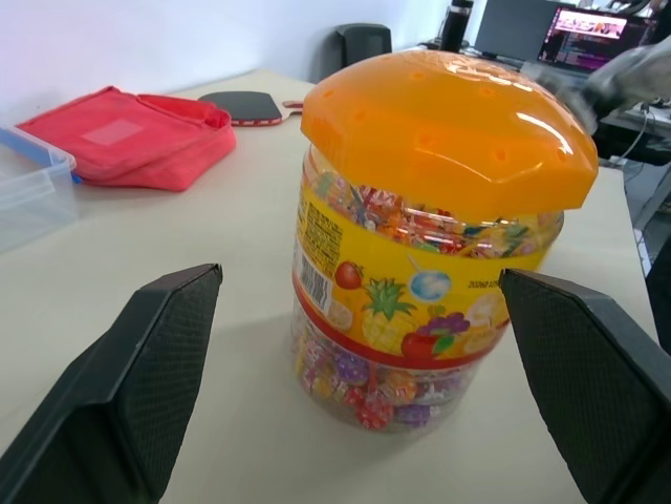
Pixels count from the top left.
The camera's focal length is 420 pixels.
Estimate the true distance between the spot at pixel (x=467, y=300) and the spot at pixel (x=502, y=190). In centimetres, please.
4.9
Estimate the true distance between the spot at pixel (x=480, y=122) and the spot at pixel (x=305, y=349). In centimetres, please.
15.5
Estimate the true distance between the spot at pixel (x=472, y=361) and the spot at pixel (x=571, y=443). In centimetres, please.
12.7
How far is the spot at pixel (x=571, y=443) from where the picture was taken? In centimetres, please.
7.3
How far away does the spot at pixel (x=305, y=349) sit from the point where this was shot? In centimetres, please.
23.7
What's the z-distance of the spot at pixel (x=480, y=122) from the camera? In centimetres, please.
13.4
